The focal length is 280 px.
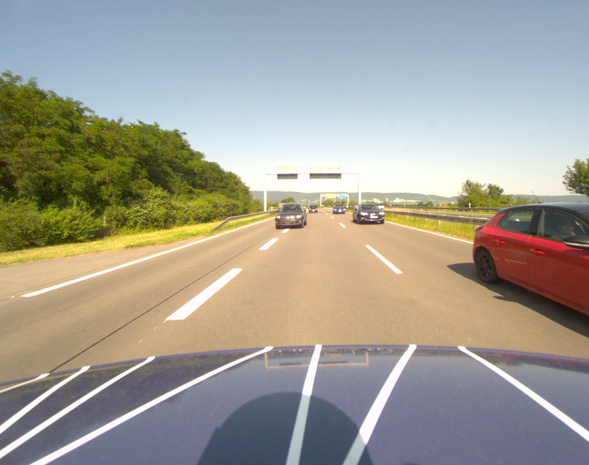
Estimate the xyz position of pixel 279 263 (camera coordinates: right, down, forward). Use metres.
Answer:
(-0.37, 0.86, 8.11)

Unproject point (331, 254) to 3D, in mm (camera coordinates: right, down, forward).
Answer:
(1249, 682, 9140)

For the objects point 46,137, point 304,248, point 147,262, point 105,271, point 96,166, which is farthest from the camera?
point 96,166

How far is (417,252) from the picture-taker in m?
8.67

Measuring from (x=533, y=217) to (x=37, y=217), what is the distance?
21911 millimetres

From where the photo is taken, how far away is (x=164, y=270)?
8.10m

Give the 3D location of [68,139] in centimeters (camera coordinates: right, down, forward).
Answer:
(-1690, -712, 2213)

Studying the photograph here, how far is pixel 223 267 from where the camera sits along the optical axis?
7988 mm

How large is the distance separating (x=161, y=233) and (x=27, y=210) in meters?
7.49

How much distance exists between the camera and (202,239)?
15.1m

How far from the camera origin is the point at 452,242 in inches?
227

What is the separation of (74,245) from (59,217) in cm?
240

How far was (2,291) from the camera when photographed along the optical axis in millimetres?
7077

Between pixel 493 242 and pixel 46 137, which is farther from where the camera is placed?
pixel 46 137

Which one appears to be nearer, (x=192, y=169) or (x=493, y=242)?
(x=493, y=242)

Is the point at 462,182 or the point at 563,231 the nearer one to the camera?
the point at 563,231

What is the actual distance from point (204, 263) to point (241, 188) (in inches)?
1853

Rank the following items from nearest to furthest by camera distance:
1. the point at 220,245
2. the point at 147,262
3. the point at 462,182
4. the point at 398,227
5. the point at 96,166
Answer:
the point at 147,262, the point at 220,245, the point at 398,227, the point at 96,166, the point at 462,182

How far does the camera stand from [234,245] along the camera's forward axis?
40.2 ft

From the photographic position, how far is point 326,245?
1103 cm

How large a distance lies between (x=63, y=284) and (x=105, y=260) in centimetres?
322

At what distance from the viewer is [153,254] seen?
1112 centimetres

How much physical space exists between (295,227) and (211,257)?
1068 cm
